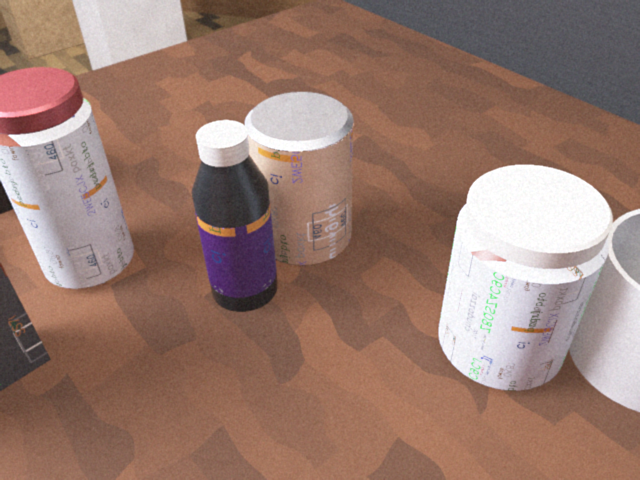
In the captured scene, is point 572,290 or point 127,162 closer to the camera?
point 572,290

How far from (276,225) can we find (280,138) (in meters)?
0.071

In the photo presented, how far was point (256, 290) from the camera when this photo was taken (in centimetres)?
40.9

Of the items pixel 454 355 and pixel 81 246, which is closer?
pixel 454 355

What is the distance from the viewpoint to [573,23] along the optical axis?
2.082 ft

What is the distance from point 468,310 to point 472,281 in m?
0.022

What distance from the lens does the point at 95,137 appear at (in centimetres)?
38.6

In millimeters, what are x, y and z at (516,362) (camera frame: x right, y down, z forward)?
(113, 70, 342)

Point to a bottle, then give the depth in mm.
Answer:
(234, 219), 363 mm

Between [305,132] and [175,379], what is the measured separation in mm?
179

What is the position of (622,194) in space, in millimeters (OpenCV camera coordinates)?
(259, -39, 511)

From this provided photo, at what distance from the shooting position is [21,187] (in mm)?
372

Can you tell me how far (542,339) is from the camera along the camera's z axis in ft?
1.077

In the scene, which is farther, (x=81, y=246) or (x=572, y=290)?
(x=81, y=246)

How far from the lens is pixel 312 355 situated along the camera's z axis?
39.0cm

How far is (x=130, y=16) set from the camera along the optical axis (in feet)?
6.305

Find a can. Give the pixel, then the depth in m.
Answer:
(305,173), 0.391 m

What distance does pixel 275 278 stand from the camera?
1.392 ft

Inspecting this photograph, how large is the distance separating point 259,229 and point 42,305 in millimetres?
176
